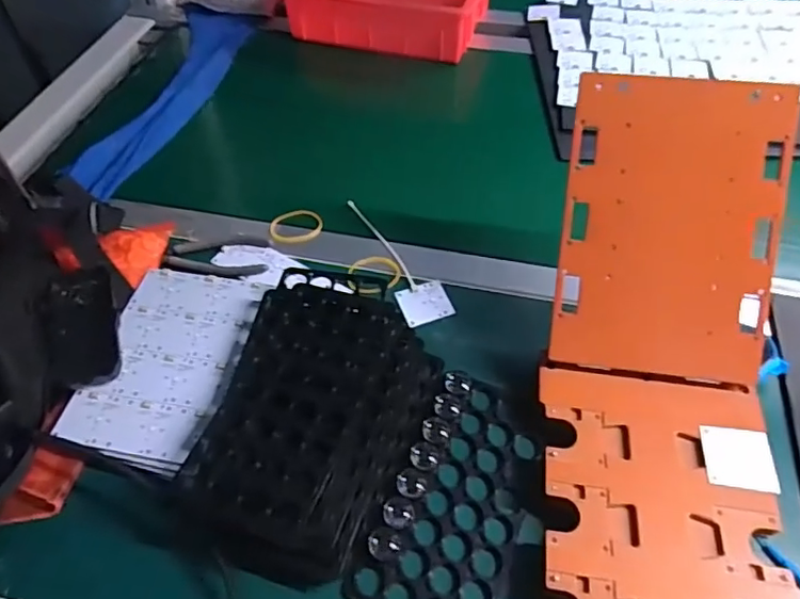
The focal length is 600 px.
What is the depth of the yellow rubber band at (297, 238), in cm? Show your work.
Opposite edges: (268, 232), (323, 221)
Actual size ≈ 6.3 cm
Size in pixels = √((323 - 268)² + (232 - 221)²) = 56 px
Depth = focal length · actual size / size in pixels = 600 · 6.3 / 56 = 67.5 cm
